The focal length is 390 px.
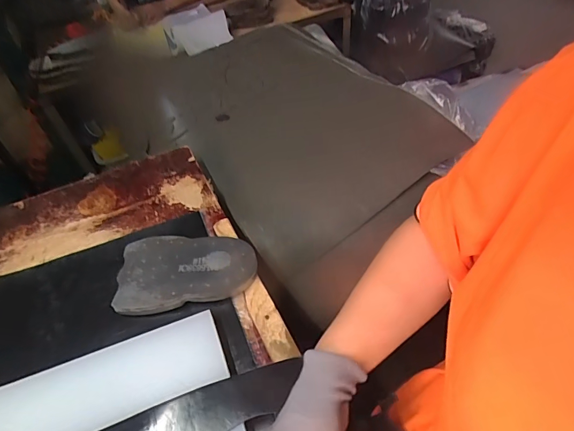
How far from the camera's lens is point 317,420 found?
1.023 feet

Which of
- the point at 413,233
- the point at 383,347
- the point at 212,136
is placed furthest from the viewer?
the point at 212,136

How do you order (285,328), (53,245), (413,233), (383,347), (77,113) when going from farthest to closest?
(77,113) → (53,245) → (285,328) → (413,233) → (383,347)

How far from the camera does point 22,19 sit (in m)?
1.30

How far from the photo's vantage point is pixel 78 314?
52.5 centimetres

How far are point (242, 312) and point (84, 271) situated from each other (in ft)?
0.82

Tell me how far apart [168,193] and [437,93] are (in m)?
0.64

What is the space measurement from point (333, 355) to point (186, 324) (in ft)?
0.72

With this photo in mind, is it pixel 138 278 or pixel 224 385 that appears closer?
pixel 224 385

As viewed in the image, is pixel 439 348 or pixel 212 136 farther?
pixel 212 136

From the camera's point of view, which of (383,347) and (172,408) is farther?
(172,408)

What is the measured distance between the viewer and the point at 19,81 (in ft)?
4.54

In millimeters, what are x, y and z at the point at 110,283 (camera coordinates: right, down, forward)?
(-255, 97, 555)

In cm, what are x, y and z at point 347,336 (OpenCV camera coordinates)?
(5.4, 10.9, 35.1)

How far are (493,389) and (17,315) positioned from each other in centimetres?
58.2

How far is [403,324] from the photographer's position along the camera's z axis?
1.254 feet

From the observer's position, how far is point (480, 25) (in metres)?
2.40

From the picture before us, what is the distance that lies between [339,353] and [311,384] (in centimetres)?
3.5

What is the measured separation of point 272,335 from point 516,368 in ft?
1.05

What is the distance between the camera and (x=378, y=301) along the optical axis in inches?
14.99

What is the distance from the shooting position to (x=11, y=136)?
1.41m

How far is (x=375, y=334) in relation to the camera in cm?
36.4

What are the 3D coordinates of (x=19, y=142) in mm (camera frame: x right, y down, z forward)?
(-1013, -277, 1457)
